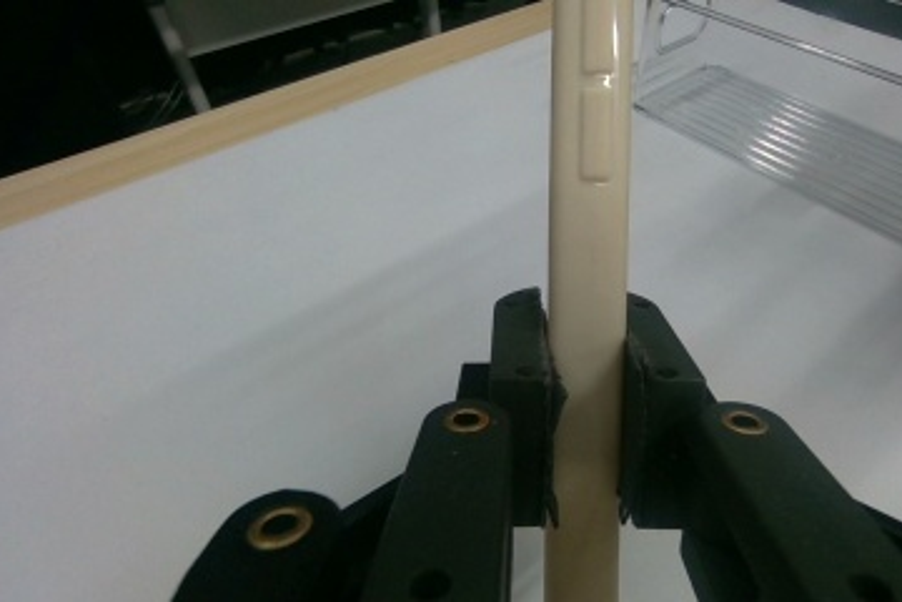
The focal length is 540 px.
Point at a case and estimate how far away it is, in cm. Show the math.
Pixel: (592, 189)
Opposite edges: (550, 300), (625, 301)
Size in the image = √((625 − 550)² + (301 − 300)²) = 75 px
Real size ≈ 1.2 cm
Distance = focal length × real size ÷ size in the image = 540 × 1.2 ÷ 75 = 8.6 cm
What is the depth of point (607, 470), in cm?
8.8
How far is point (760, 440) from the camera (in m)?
0.07
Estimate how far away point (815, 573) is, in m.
0.05
